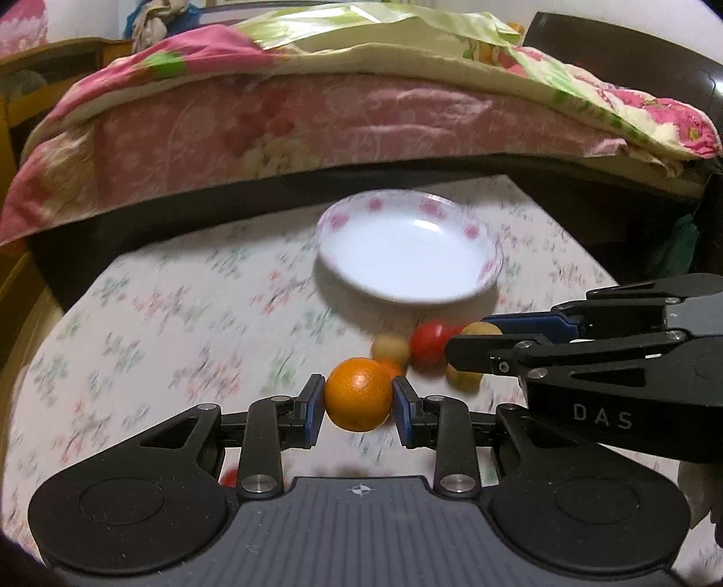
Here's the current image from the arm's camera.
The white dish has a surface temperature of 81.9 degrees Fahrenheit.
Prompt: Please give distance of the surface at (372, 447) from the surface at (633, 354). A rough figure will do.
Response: 0.17 m or so.

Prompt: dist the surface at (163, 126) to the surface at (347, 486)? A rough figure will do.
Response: It comes to 0.38 m.

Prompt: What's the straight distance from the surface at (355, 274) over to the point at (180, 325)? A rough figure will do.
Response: Straight line: 0.16 m.

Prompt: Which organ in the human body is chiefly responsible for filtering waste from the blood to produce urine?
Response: The kidney is the organ chiefly responsible for filtering waste from the blood to produce urine.

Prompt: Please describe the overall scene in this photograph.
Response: A black gripper holds a round orange object above a pale surface with a floral pattern. A white dish with pink markings and several small, rounded, fruit-like objects rest on the surface. Colourful patterned fabric is draped across the background.

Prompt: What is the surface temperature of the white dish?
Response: The surface temperature of the white dish is 81.9 degrees Fahrenheit.

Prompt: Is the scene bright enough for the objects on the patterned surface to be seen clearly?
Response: Yes, the scene is well lit and the objects on the surface can be seen clearly.

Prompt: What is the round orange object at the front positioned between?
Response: It is positioned between the two black fingers of the gripper.

